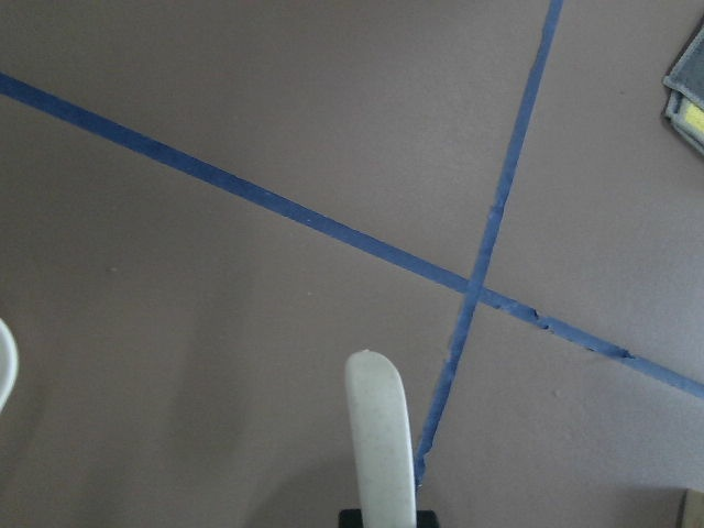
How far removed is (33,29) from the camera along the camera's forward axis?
0.848 feet

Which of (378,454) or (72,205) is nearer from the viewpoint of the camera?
(378,454)

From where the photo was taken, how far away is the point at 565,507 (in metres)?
0.329

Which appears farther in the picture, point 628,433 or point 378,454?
point 628,433

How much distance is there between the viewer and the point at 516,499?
318mm

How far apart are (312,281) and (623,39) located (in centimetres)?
30.9

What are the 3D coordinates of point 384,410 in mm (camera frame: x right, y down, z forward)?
(9, 41, 147)

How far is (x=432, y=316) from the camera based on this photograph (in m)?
0.313

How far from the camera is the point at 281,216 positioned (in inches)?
11.40

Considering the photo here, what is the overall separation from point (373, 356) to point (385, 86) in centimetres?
21.2

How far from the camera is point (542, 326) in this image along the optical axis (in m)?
0.338

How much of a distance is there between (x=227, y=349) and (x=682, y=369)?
1.070 feet

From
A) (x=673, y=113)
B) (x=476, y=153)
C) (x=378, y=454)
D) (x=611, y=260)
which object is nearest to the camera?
(x=378, y=454)

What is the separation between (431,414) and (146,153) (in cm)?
21.8

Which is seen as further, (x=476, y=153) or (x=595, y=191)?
(x=595, y=191)

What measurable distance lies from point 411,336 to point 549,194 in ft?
0.465

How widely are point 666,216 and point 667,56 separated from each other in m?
0.130

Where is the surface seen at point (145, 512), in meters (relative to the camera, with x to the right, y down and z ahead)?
(-0.102, 0.121, 0.252)

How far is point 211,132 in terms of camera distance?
28.2cm

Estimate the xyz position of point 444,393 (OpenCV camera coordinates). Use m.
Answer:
(0.056, 0.077, 0.310)

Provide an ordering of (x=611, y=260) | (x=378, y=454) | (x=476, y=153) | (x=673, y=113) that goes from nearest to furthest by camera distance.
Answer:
1. (x=378, y=454)
2. (x=476, y=153)
3. (x=611, y=260)
4. (x=673, y=113)

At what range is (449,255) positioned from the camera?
321 mm

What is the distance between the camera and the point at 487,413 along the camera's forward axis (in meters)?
0.318
